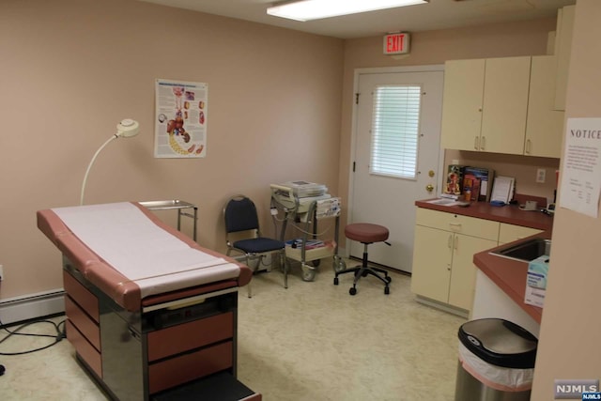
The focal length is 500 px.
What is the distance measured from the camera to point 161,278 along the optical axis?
2.27m

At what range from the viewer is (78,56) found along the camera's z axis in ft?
12.3

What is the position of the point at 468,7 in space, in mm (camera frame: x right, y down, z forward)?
(1280, -1470, 3844)

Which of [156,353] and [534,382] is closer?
[534,382]

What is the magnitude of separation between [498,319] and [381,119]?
3303 millimetres

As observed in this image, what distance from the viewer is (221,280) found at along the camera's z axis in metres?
2.42

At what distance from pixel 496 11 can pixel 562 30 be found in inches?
34.3

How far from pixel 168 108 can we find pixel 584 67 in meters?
3.40

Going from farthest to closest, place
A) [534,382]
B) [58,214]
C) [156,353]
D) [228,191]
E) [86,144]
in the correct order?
[228,191] → [86,144] → [58,214] → [156,353] → [534,382]

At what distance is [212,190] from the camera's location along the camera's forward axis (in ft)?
15.4

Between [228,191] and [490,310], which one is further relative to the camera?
[228,191]

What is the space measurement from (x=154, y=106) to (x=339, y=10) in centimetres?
169

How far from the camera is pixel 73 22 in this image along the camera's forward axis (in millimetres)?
3689

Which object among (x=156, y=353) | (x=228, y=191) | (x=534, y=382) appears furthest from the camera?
(x=228, y=191)

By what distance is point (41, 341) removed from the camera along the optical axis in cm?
349

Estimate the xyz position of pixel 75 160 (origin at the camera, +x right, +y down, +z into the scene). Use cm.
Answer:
(-171, -31, 383)

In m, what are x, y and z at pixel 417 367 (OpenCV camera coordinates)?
(0.77, 1.11, 3.34)

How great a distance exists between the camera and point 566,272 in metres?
1.62

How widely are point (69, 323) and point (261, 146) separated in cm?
248

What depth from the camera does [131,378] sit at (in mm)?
2426

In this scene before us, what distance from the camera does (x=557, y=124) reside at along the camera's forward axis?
373 cm

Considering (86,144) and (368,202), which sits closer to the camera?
(86,144)

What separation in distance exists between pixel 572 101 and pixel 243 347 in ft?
8.78
